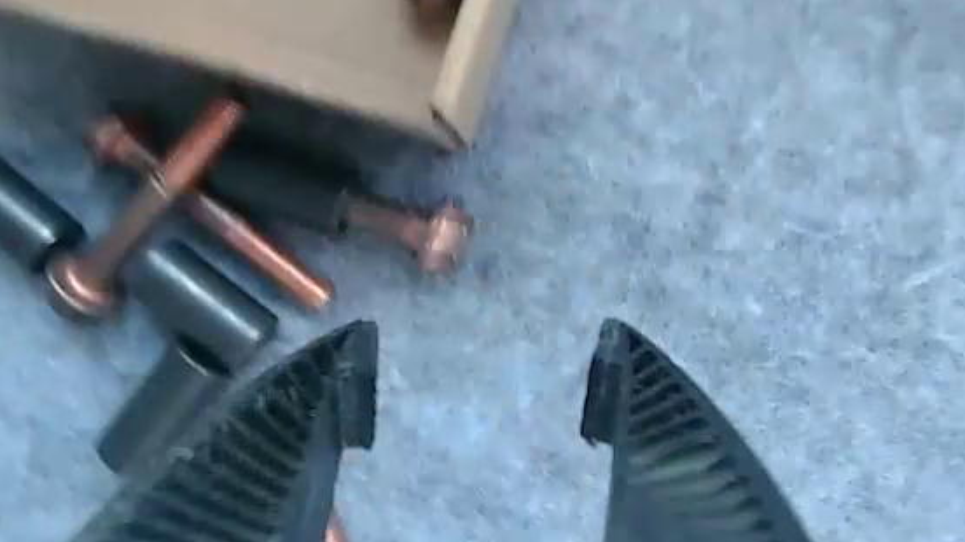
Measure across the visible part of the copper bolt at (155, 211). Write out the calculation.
True size ≈ 5.9 cm
Edge pixels: (58, 308), (222, 146)
Size in pixels = √((222 − 58)² + (308 − 146)²) = 231 px
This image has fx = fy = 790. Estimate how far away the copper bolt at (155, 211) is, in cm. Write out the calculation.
Depth = focal length × true size ÷ size in pixels = 790 × 5.9 ÷ 231 = 20.2 cm
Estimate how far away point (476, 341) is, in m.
0.196
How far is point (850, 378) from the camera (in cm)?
18.5
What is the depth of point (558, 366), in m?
0.193
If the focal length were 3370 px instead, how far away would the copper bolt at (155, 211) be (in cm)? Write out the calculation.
Depth = focal length × true size ÷ size in pixels = 3370 × 5.9 ÷ 231 = 86.1 cm
